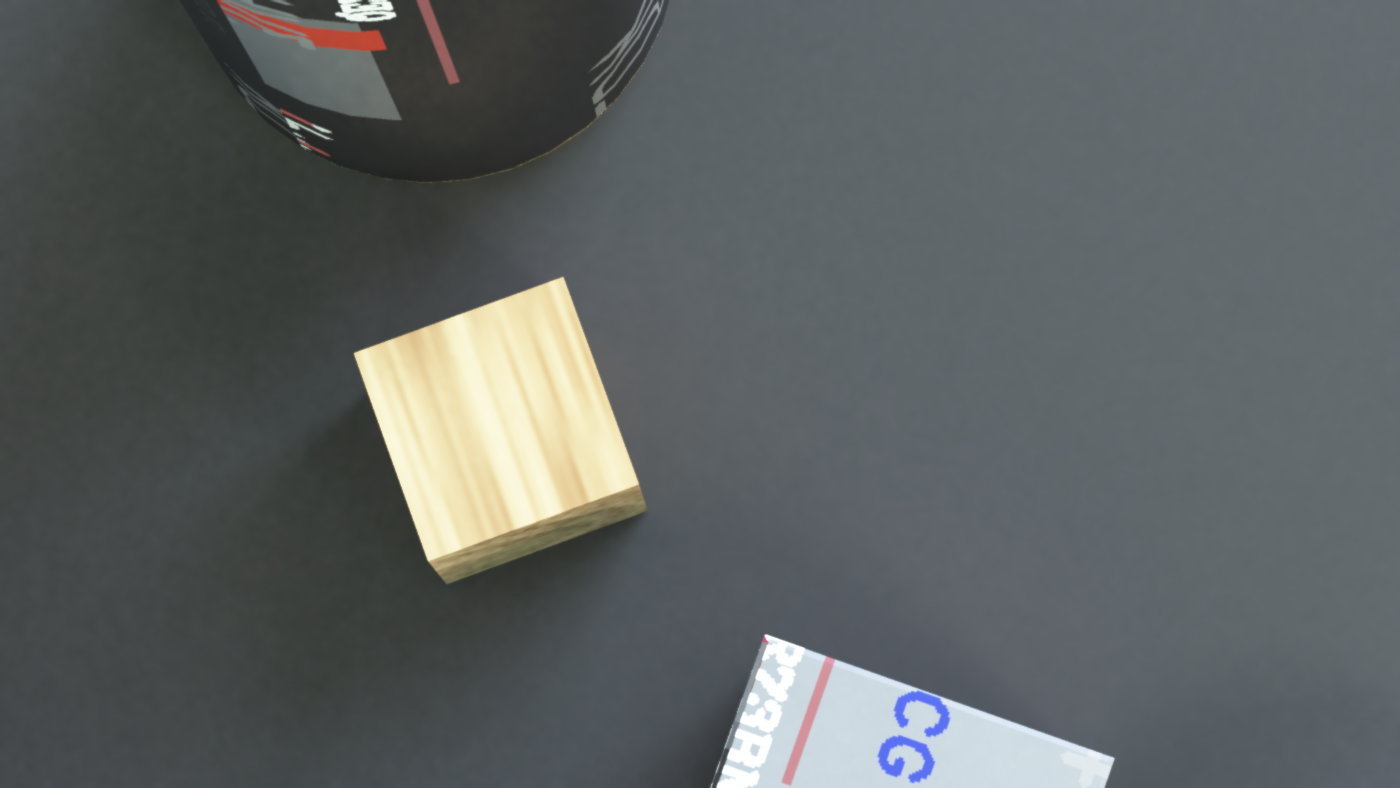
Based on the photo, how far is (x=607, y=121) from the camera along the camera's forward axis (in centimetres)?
62.4

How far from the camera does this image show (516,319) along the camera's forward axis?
59.1 cm

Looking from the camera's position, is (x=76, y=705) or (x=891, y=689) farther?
(x=76, y=705)

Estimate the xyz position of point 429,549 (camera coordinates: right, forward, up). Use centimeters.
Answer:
(-3.4, 58.7, -2.0)

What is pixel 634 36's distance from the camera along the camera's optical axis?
601 mm

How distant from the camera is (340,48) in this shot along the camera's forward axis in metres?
0.538

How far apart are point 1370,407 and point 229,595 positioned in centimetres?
15.3

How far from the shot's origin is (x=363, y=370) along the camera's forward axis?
59.1 cm

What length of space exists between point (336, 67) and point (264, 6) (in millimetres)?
27

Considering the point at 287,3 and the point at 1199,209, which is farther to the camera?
the point at 1199,209

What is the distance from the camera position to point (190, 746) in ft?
2.012

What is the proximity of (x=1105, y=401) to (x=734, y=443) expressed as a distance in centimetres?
5.0

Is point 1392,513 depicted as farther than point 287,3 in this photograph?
Yes

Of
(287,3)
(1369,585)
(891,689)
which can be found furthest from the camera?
(1369,585)

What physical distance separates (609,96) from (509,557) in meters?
0.062

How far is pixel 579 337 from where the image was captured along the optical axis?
59.1cm

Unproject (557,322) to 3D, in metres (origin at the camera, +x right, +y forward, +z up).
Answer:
(-0.018, 0.591, 0.009)

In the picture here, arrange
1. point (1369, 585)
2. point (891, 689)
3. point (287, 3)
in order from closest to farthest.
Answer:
point (287, 3), point (891, 689), point (1369, 585)

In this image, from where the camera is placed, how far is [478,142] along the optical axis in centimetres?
59.7

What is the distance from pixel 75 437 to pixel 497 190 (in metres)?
0.065

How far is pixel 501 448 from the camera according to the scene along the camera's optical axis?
1.932ft

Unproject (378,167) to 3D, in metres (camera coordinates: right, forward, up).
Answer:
(-0.042, 0.611, 0.030)
